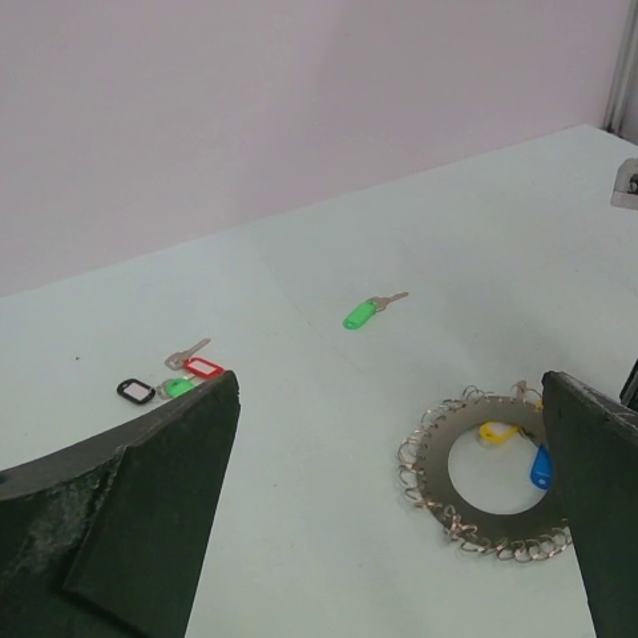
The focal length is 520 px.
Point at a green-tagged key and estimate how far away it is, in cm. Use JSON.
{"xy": [376, 305], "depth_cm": 60.4}
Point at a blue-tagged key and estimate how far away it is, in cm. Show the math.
Position in the image: (541, 471)
Edges: (540, 445), (540, 488)
Apparent span = 488 - 445 = 43 px
Physical span: about 3.8 cm
Depth = focal length * physical span / apparent span = 520 * 3.8 / 43 = 46.0 cm
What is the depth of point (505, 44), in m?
0.791
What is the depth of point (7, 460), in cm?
45.8
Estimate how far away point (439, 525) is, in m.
0.405
